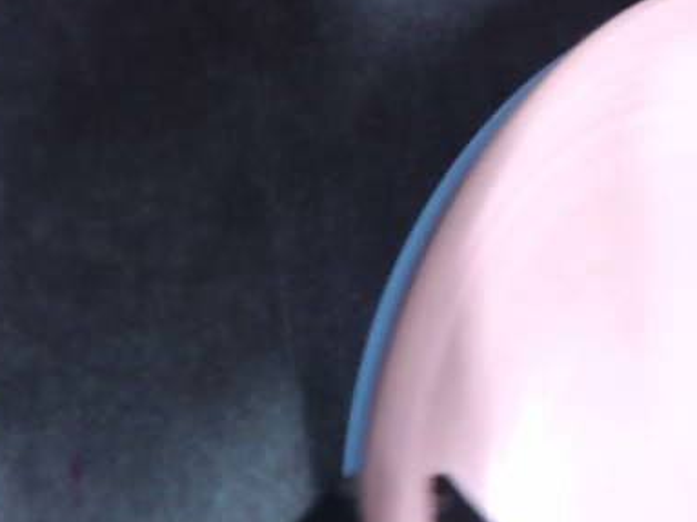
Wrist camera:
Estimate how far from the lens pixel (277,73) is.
About 16.0 centimetres.
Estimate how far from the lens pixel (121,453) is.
About 14.5 centimetres.
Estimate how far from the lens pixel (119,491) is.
About 14.4 centimetres.
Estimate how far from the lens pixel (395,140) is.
About 16.8 centimetres.
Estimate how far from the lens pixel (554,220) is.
About 17.5 centimetres.
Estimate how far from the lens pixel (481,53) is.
About 17.6 centimetres.
